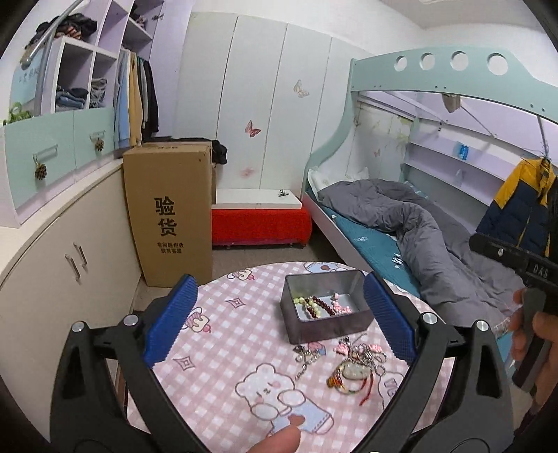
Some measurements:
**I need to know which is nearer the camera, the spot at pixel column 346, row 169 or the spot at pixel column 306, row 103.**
The spot at pixel column 306, row 103.

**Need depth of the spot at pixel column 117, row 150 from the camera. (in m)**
0.9 meters.

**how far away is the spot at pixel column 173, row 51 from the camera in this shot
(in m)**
1.0 meters.

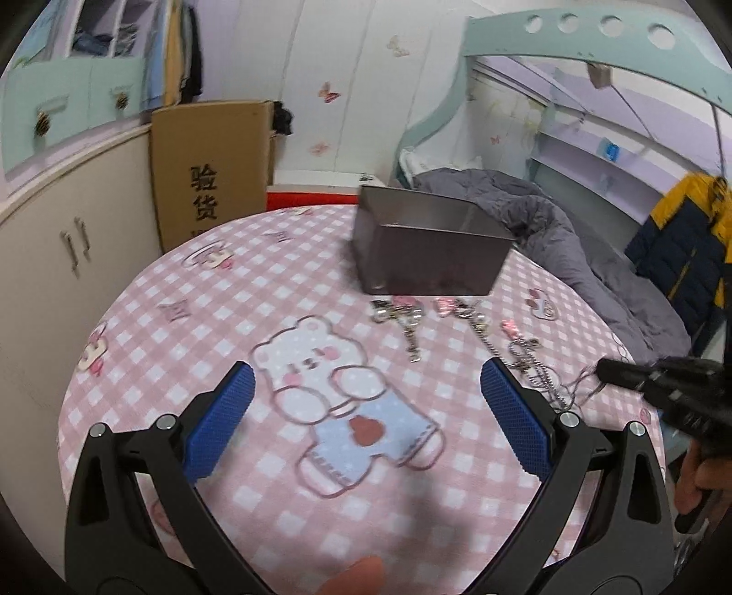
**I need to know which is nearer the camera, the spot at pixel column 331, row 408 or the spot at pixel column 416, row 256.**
The spot at pixel column 331, row 408.

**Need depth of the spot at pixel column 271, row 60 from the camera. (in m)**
1.1 meters.

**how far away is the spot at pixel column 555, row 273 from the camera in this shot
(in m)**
0.8 meters.

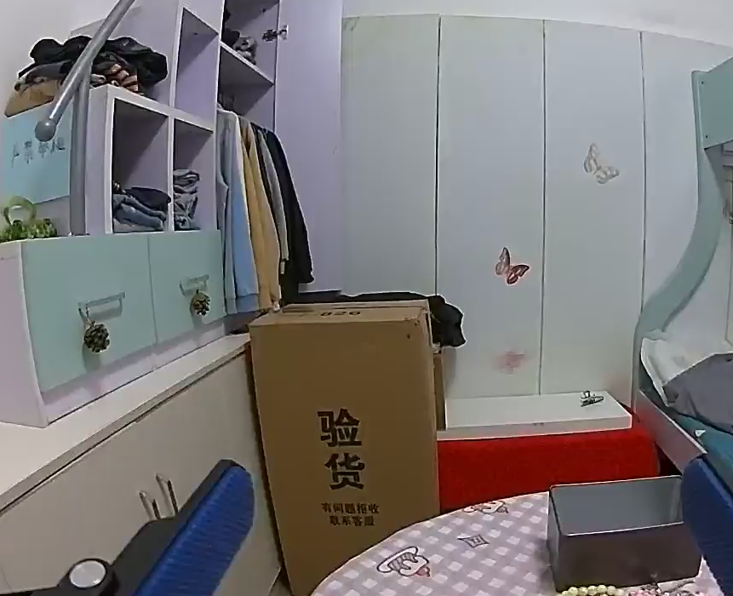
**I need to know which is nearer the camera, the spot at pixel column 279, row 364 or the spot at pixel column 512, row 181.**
The spot at pixel column 279, row 364.

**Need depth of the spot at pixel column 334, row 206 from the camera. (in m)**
1.8 meters.

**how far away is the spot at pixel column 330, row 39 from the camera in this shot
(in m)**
1.8 meters.

